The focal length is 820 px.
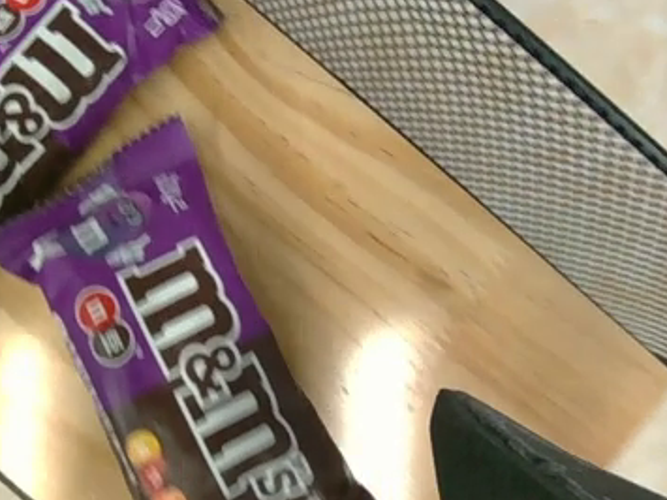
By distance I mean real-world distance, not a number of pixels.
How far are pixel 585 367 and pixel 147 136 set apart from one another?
0.473ft

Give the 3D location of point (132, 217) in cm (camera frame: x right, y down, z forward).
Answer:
(-5.3, -0.9, 20.8)

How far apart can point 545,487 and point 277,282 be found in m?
0.144

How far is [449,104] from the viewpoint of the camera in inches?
8.39

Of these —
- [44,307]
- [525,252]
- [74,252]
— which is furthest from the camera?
[525,252]

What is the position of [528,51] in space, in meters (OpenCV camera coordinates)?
(0.038, -0.039, 0.169)

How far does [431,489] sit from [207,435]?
2.96 inches

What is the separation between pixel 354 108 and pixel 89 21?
0.262 feet

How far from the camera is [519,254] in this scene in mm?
249

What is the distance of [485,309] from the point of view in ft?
0.810

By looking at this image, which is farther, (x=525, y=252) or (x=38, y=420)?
(x=525, y=252)

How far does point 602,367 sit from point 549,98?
0.344 feet

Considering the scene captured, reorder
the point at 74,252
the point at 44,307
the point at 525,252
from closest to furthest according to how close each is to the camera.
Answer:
the point at 74,252
the point at 44,307
the point at 525,252

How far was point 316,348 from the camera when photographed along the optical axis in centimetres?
23.8

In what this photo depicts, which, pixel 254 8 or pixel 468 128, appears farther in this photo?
pixel 254 8

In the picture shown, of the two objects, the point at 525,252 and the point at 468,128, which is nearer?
the point at 468,128

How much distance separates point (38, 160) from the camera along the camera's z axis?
21.3 cm

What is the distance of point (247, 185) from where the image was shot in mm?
238

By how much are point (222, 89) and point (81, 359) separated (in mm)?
90

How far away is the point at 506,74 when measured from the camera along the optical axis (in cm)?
18.2

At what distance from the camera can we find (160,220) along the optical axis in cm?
20.9

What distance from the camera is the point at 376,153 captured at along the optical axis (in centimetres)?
24.5

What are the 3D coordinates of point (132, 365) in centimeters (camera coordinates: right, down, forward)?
(-5.2, 3.0, 20.3)
